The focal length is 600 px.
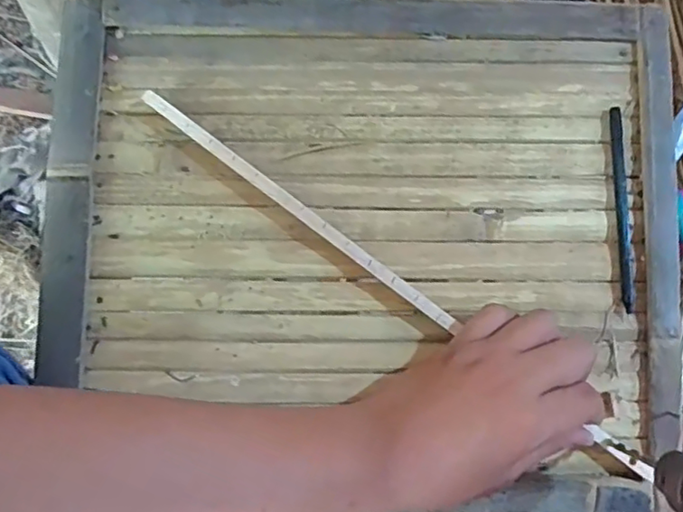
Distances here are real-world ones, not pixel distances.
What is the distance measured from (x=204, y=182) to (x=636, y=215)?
0.930ft

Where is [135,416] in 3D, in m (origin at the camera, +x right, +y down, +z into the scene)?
(-0.097, 0.076, 0.289)

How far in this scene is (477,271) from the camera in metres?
0.386

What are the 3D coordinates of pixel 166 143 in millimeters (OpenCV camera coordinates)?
(-113, -73, 399)

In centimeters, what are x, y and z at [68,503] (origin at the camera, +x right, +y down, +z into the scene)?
(-11.7, 10.6, 26.4)

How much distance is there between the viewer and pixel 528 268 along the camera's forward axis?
384 mm

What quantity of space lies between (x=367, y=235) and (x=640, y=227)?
7.09 inches

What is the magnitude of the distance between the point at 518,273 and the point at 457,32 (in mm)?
170

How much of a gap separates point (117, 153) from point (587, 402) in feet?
1.070

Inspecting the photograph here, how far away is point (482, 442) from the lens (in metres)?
0.304

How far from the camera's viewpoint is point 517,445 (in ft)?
1.011

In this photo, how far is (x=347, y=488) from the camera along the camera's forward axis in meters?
0.308

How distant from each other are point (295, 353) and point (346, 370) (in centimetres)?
3.3

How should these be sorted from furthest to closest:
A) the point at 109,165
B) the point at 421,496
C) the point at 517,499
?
1. the point at 109,165
2. the point at 517,499
3. the point at 421,496

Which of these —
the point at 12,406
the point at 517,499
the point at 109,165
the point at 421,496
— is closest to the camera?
the point at 12,406

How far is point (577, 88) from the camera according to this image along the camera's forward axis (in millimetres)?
405

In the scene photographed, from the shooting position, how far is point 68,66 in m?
0.399

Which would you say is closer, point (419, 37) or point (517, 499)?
point (517, 499)

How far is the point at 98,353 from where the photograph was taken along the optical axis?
37.8 centimetres

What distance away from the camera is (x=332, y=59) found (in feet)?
1.363

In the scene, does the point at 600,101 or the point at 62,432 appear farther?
the point at 600,101

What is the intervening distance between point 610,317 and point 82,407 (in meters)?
0.311
